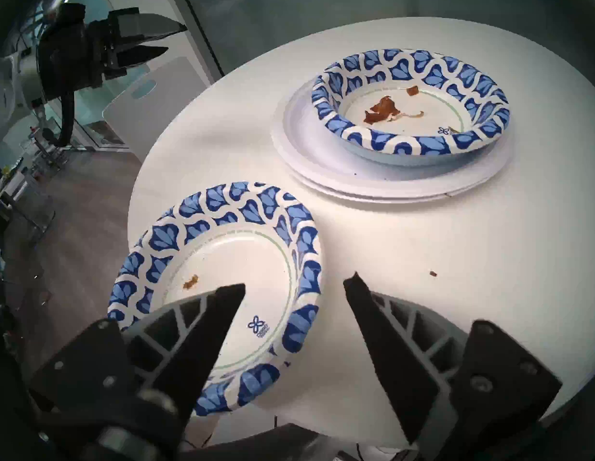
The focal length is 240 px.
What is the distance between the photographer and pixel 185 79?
90.1 cm

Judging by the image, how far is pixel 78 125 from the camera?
2712 millimetres

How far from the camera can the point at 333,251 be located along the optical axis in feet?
0.634

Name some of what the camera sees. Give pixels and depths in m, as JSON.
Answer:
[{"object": "loose patterned plate", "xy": [248, 267], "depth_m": 0.205}, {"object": "patterned bowl-like dish", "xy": [412, 101], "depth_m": 0.244}]

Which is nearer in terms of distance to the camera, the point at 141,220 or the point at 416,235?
the point at 416,235

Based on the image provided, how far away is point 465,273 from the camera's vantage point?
0.153 metres

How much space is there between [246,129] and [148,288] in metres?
0.273

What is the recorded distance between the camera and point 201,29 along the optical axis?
93.0cm

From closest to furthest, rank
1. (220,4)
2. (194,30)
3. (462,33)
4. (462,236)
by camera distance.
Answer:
(462,236), (462,33), (220,4), (194,30)

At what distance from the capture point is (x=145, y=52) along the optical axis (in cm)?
26.4

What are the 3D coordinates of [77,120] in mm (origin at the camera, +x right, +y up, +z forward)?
(-3156, 1565, 2681)

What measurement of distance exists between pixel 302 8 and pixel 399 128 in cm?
87.3

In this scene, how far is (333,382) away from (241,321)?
81 millimetres

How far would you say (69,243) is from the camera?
1838 mm

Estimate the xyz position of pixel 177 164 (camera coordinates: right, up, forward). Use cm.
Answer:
(-19.2, 10.5, 35.8)

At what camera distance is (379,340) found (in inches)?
3.32

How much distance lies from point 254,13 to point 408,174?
1.046 meters

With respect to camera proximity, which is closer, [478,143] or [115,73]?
[478,143]
